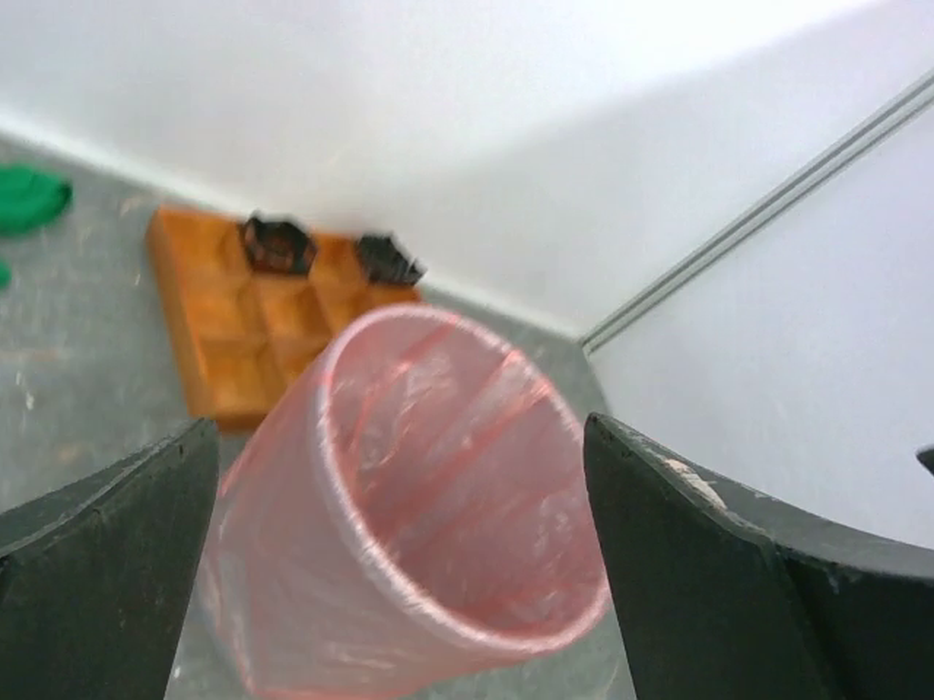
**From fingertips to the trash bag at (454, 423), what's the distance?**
38.3 cm from the fingertips.

